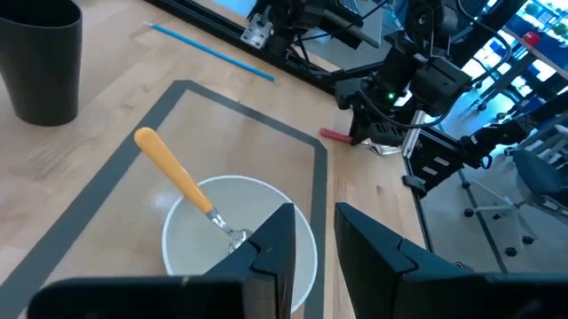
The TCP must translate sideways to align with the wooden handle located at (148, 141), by 13 centimeters to the left.
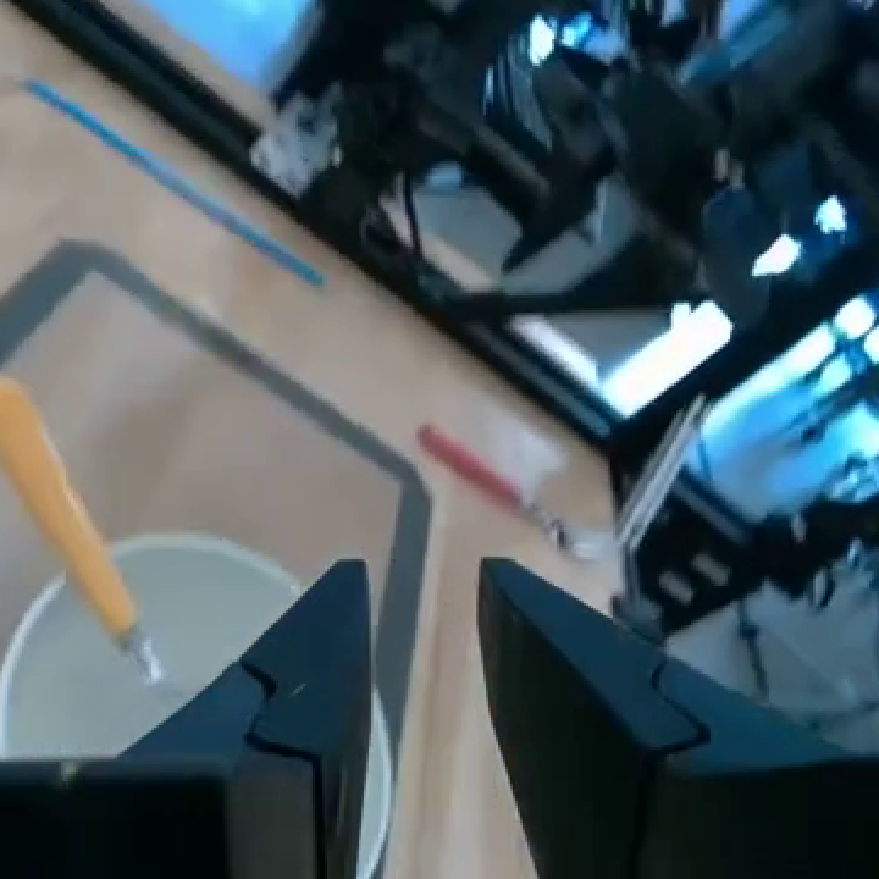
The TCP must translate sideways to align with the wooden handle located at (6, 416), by 12 centimeters to the left.
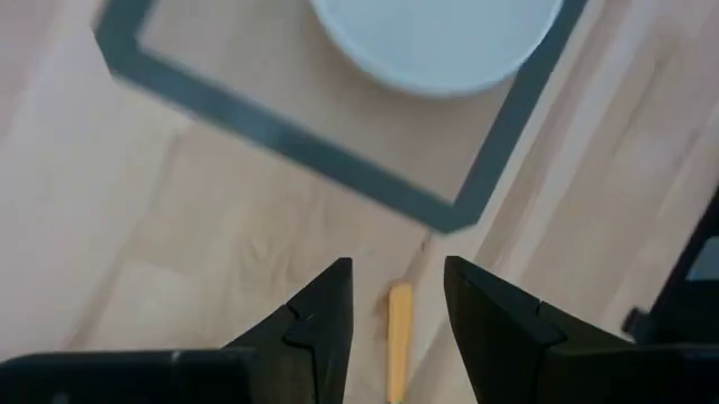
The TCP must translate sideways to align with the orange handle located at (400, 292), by 2 centimeters to the right.
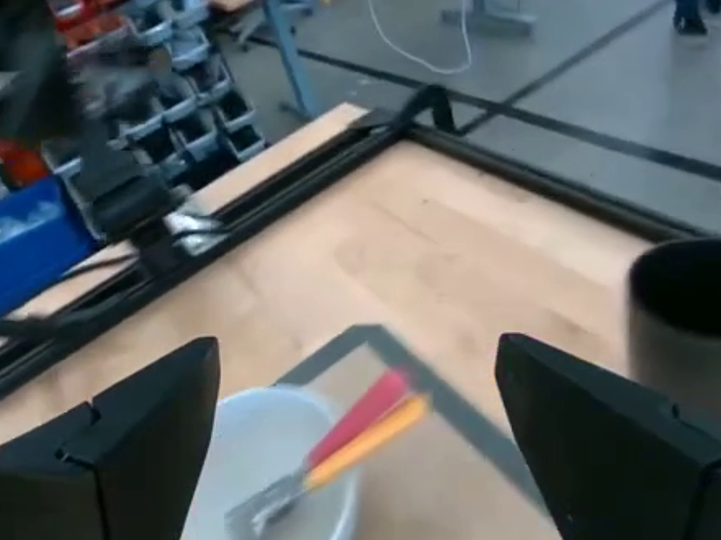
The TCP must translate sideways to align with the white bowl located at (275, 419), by 3 centimeters to the left.
